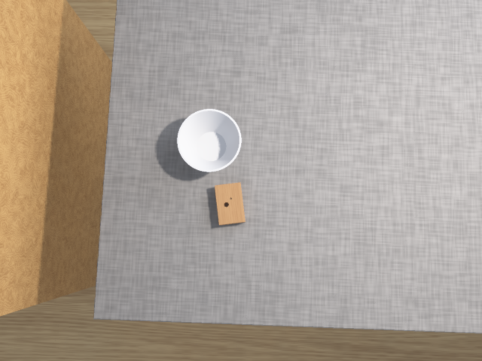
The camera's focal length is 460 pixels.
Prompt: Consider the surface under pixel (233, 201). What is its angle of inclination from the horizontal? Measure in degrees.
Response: 3°

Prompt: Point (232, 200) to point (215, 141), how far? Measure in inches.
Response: 5.7 inches

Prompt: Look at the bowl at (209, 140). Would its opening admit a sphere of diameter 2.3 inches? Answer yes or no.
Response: yes

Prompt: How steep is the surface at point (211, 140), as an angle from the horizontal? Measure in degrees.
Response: 0°

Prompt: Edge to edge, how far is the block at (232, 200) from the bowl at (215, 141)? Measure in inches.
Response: 1.6 inches

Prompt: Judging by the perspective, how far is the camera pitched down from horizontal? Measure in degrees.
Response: 83°

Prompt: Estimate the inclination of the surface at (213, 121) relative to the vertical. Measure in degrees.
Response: 25°

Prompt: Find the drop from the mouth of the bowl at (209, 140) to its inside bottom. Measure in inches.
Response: 2.6 inches

